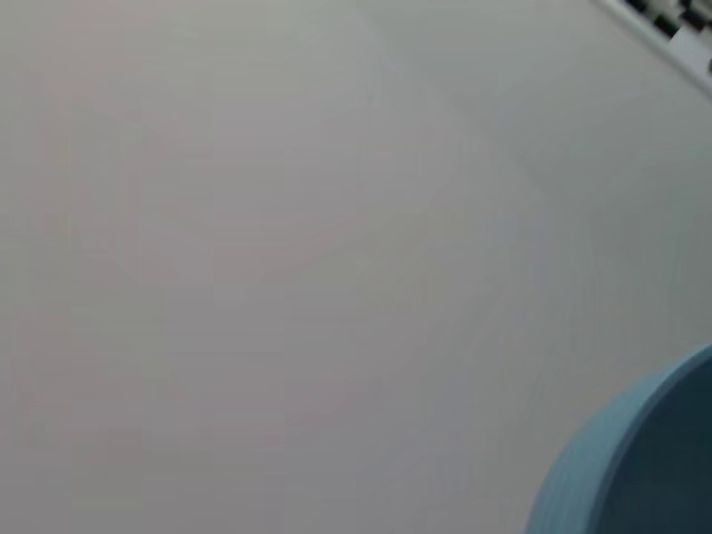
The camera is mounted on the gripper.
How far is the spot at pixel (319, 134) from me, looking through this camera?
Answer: The distance between the lens and the spot at pixel (319, 134) is 60.3 cm.
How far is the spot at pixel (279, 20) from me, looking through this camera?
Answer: The distance between the lens and the spot at pixel (279, 20) is 68.4 cm.
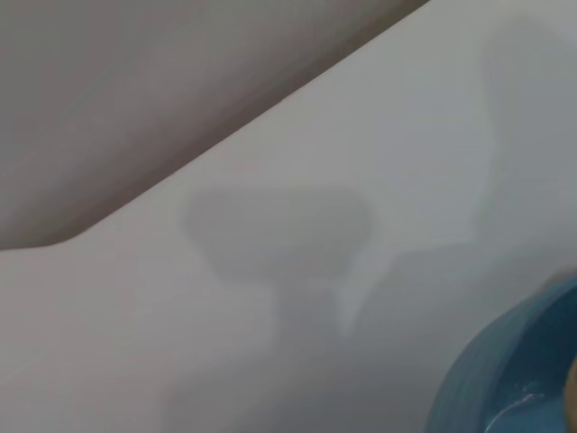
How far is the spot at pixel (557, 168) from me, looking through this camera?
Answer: The distance between the lens and the spot at pixel (557, 168) is 31.2 cm.
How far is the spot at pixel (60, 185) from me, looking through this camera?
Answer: The distance between the lens and the spot at pixel (60, 185) is 31.6 cm.
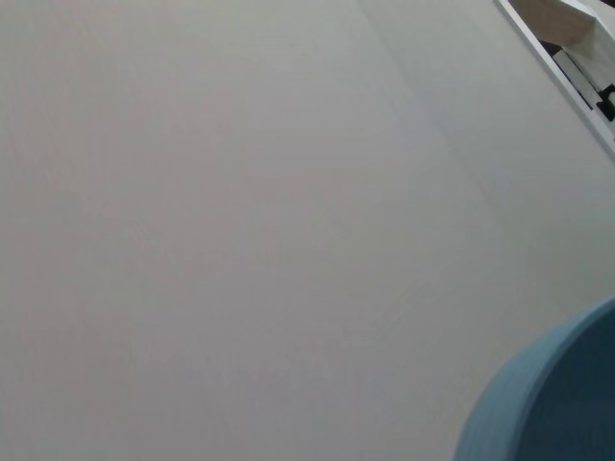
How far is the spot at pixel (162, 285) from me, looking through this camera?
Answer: The distance between the lens and the spot at pixel (162, 285) is 38.8 cm.
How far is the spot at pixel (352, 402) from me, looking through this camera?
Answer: The distance between the lens and the spot at pixel (352, 402) is 42.1 cm.
